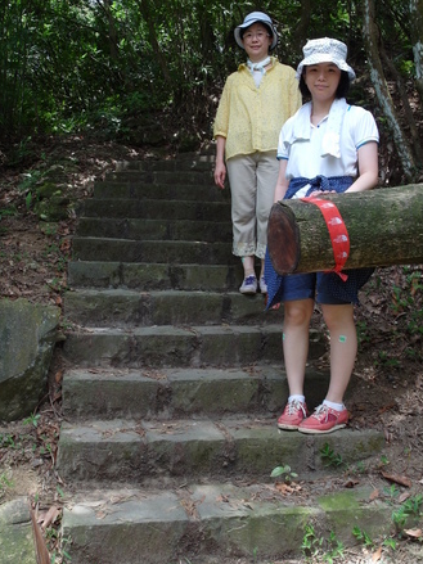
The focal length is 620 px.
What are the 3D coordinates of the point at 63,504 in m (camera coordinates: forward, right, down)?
(2.69, -0.63, 0.94)

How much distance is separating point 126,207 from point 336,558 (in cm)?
307

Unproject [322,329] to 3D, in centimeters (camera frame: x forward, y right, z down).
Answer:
(391, 68, 29)

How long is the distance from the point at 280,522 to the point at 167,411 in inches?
32.5

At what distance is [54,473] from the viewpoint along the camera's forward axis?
2.84m

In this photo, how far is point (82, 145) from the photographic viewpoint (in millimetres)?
6428

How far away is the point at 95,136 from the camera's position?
675cm

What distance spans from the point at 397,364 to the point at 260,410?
0.86 metres

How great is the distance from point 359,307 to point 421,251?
6.14ft

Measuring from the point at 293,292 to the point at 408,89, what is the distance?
136 inches

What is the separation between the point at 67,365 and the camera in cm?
338

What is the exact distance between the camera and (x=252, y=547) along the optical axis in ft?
8.67

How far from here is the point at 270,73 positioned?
3863 millimetres

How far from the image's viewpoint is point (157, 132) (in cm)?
698

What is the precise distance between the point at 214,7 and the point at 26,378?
5.55 metres

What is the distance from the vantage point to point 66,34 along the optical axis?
746 centimetres

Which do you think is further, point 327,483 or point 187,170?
point 187,170

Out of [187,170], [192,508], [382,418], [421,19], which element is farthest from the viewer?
[187,170]

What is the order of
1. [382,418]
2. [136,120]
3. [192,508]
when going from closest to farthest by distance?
[192,508], [382,418], [136,120]

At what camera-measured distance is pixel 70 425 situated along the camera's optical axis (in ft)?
9.95

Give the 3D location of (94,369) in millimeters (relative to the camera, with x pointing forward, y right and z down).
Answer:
(3385, -634, 471)

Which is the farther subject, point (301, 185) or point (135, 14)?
point (135, 14)

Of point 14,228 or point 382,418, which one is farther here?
point 14,228
